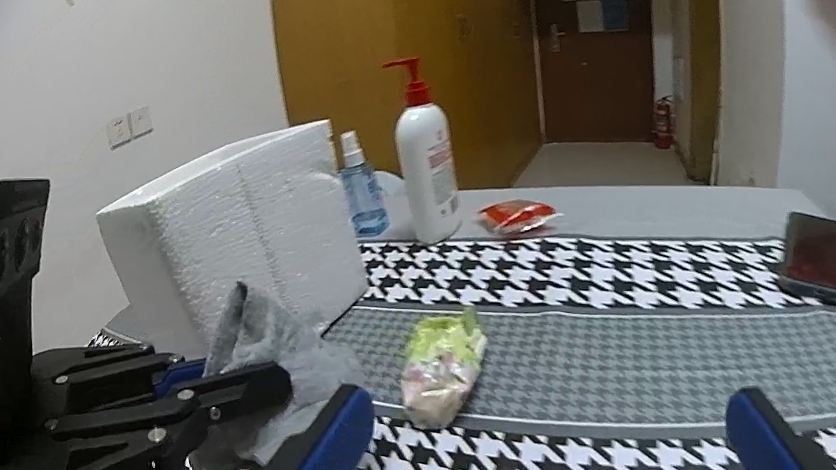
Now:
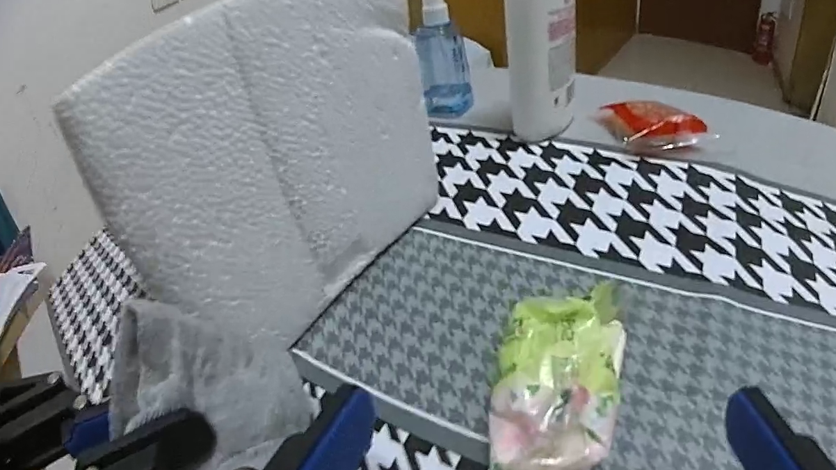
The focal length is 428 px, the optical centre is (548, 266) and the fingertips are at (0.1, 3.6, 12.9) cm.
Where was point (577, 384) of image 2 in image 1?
[446, 351]
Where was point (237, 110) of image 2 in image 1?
[246, 222]
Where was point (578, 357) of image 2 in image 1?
[449, 344]
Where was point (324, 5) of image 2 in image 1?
[287, 160]
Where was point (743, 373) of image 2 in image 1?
[570, 350]
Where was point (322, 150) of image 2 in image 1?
[292, 250]
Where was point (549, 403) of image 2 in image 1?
[431, 364]
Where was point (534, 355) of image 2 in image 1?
[424, 345]
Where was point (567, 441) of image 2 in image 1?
[443, 382]
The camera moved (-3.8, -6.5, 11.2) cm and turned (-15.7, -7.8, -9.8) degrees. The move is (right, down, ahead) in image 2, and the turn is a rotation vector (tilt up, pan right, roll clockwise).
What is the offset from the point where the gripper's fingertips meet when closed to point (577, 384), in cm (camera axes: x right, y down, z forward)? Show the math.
In image 1: (446, 351)
Lens distortion: small
Without the rotation = (446, 351) rotated by (15.7, 7.8, 9.8) degrees = (504, 219)
Parallax in y = 219 - 384 = -165 px
Pixels from centre = 219 - 266 = -47 px
Depth = (focal length * move down - pixels from centre * move ahead) / parallax = (428 * (-6.5) - (-47) * 11.2) / (-165) = (-2782 - (-526.4)) / (-165) = -2255.6 / (-165) = 13.7 cm
Right of the camera ~ 0.9 cm
Down from the camera ~ 3.9 cm
Offset = (right, down, depth) - fingertips = (0.9, 3.9, 13.7) - (0.1, 3.6, 12.9) = (0.8, 0.3, 0.8) cm
Between the fingers? maybe
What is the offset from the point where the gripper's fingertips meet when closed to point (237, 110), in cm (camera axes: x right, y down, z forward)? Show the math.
In image 1: (246, 222)
Lens distortion: too large to triangulate
Estimated depth ~ 12.3 cm
Right of the camera ~ -11.9 cm
Down from the camera ~ -6.0 cm
Offset = (right, down, depth) - fingertips = (-11.9, -6.0, 12.3) - (0.1, 3.6, 12.9) = (-12.0, -9.6, -0.6) cm
Between the fingers? no
